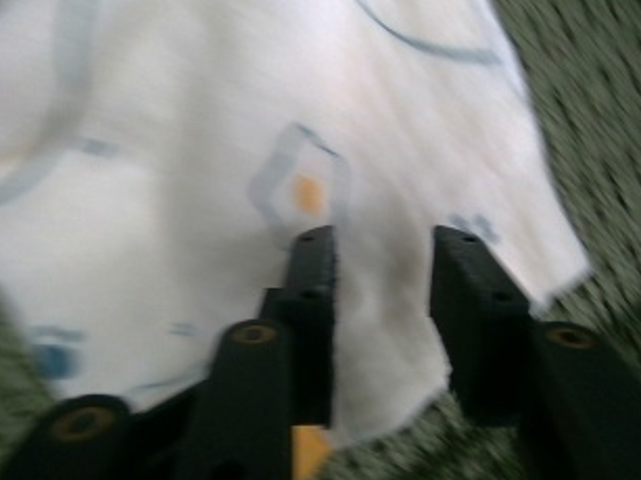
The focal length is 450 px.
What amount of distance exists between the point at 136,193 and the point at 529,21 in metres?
0.12

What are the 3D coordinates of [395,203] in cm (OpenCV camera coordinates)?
(2.2, -1.1, 13.0)

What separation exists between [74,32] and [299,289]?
0.09 meters

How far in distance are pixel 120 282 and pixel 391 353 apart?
80mm

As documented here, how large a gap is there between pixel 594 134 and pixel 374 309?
0.298 ft

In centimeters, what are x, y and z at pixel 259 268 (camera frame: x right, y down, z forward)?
(-1.6, 0.8, 12.6)

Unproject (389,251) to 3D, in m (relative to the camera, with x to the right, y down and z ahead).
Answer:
(0.020, 0.003, 0.132)

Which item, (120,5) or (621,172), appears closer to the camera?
(120,5)

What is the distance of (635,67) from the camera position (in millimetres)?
138

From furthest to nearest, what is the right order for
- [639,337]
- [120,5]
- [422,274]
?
1. [639,337]
2. [422,274]
3. [120,5]

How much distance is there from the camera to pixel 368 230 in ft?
0.43

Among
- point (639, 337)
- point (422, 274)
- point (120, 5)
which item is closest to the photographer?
point (120, 5)

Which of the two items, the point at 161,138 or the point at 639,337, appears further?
the point at 639,337

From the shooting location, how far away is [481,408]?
0.08 m

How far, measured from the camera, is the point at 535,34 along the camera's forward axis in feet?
0.44

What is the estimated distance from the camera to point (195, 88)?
0.12m

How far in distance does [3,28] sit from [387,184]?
0.10 m

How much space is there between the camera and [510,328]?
0.07 m

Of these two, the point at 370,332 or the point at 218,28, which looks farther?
the point at 370,332

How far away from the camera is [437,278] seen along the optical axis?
3.81 inches

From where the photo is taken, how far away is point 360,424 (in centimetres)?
14.4

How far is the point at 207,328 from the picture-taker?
0.13 metres

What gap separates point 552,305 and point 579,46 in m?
0.08
